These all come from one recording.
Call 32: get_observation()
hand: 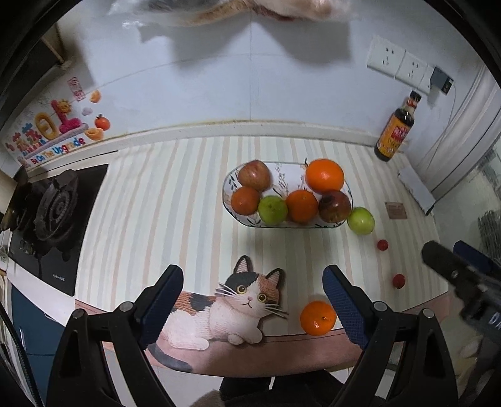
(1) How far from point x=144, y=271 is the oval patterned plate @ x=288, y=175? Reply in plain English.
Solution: Estimated: 371 mm.
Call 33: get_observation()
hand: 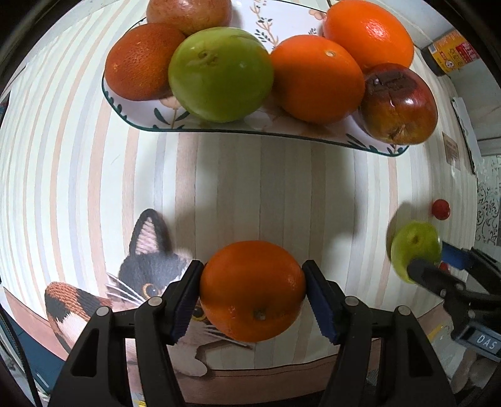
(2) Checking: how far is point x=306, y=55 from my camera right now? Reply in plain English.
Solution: Estimated at 72 mm.
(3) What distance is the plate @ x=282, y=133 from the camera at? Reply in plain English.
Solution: Around 101 mm.
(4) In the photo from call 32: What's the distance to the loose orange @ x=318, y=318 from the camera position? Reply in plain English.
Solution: Roughly 256 mm from the viewpoint.
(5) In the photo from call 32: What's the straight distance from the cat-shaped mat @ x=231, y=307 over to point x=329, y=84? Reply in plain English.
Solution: I get 516 mm.
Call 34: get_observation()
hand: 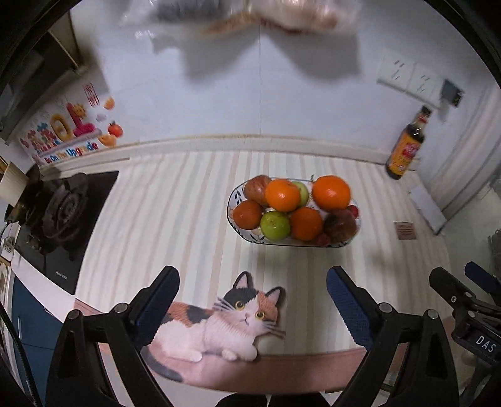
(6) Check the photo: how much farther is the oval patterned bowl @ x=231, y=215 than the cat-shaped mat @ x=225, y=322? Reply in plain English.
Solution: Around 84 mm, I think.
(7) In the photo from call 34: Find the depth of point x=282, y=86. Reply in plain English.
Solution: Depth: 350 mm.
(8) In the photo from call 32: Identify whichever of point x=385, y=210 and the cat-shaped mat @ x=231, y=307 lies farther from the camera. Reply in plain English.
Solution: Point x=385, y=210 is farther.
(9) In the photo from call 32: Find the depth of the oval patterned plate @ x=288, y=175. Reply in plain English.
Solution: I'd say 422 mm.
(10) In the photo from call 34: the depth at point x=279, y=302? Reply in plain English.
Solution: About 308 mm.
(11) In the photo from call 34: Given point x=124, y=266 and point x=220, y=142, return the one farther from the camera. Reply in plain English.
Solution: Point x=220, y=142 sits farther back.
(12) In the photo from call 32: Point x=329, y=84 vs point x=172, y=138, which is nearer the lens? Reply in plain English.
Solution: The closer one is point x=329, y=84.
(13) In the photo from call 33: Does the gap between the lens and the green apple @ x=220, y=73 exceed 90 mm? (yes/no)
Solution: no
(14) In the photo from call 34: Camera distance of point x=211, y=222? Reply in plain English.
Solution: It's 395 mm away.
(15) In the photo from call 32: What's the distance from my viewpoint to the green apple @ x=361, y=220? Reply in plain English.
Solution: Maybe 335 mm.
